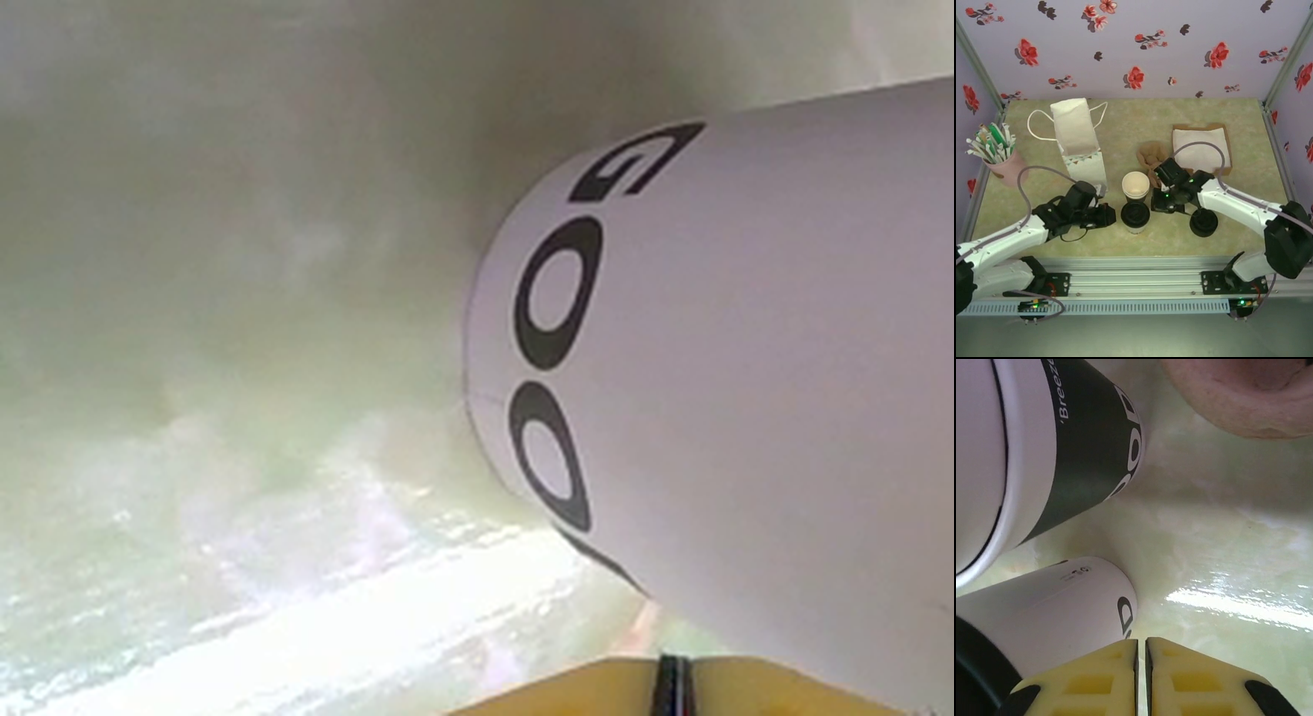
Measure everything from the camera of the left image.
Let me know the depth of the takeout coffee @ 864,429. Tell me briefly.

Somewhere near 10.2cm.

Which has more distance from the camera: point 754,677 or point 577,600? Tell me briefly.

Probably point 577,600.

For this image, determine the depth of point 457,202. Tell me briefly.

About 18.0cm.

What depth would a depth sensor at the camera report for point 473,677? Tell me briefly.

About 19.2cm from the camera.

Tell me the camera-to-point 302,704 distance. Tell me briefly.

Approximately 18.0cm.

